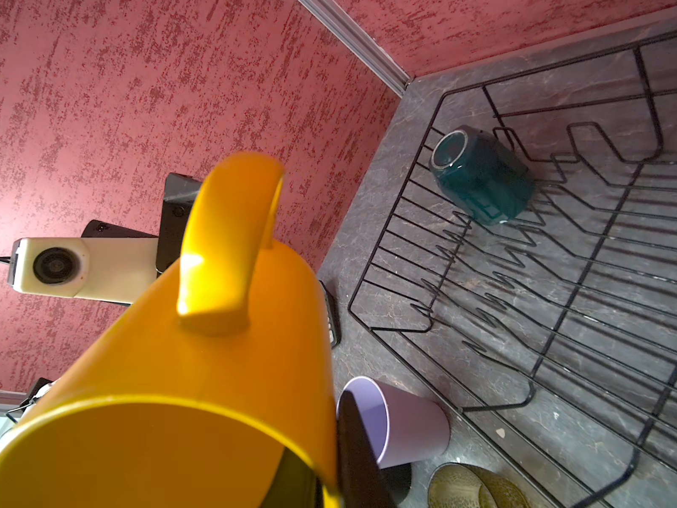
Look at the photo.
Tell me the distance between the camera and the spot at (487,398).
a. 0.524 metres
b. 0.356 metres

b.

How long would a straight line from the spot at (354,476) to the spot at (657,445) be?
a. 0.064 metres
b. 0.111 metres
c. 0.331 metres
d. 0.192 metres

c.

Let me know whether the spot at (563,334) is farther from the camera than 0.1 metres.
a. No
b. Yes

b.

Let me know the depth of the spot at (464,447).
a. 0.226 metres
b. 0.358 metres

b.

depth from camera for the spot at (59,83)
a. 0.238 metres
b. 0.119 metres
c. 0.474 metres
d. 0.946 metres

c.

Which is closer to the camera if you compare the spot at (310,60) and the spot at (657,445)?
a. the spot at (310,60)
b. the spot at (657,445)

b.

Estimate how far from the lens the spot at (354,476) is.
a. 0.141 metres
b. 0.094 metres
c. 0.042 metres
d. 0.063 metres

d.

